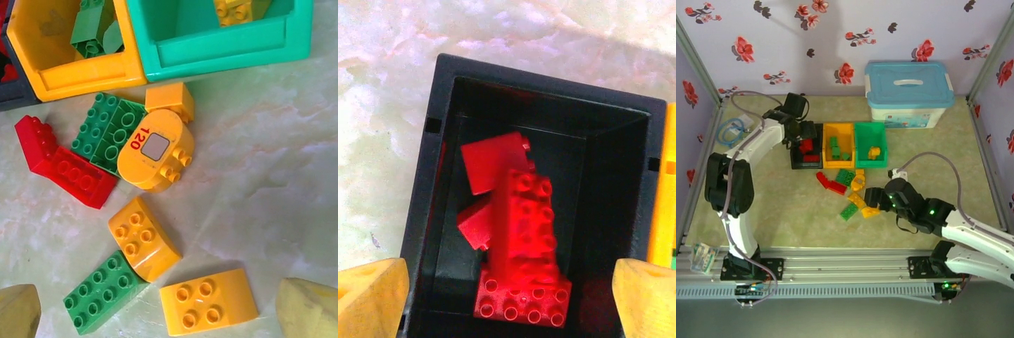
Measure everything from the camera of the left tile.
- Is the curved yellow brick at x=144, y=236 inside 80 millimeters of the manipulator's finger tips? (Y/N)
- N
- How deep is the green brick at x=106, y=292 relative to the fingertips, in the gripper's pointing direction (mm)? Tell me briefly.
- 94 millimeters forward.
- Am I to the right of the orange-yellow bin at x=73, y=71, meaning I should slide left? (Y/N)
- Y
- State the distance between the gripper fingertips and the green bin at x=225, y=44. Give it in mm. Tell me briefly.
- roughly 185 millimeters
